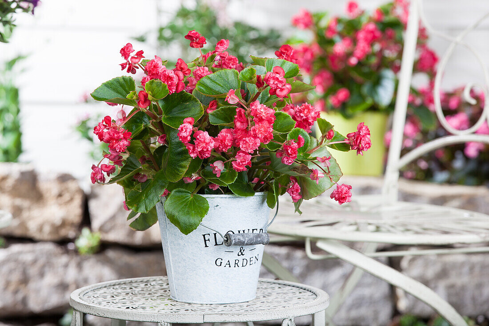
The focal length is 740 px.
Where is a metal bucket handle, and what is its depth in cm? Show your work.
Position in the image: (246, 236)
Opposite edges: (223, 239), (274, 220)
Apparent span = √((274 − 223)² + (239 − 220)²) = 54 px
Real span ≈ 7.7 cm
Depth = focal length × real span / apparent span = 740 × 7.7 / 54 = 105.5 cm
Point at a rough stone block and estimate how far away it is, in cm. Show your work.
Position in the image: (116, 219)
Opposite edges: (91, 194), (160, 246)
Apparent span = √((160 − 91)² + (246 − 194)²) = 86 px
Real span ≈ 23.8 cm
Depth = focal length × real span / apparent span = 740 × 23.8 / 86 = 204.8 cm
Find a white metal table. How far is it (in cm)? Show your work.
Position in the image: (175, 311)
Opposite edges: (69, 302), (327, 304)
Apparent span = √((327 − 69)² + (304 − 302)²) = 258 px
Real span ≈ 36.4 cm
Depth = focal length × real span / apparent span = 740 × 36.4 / 258 = 104.4 cm
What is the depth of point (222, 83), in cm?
98.5
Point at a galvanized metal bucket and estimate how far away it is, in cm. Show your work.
Position in the image: (210, 252)
Opposite edges: (179, 300), (261, 192)
Apparent span = √((261 − 179)² + (300 − 192)²) = 136 px
Real span ≈ 19.4 cm
Depth = focal length × real span / apparent span = 740 × 19.4 / 136 = 105.6 cm
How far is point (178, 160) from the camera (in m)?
0.988
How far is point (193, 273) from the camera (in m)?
1.064
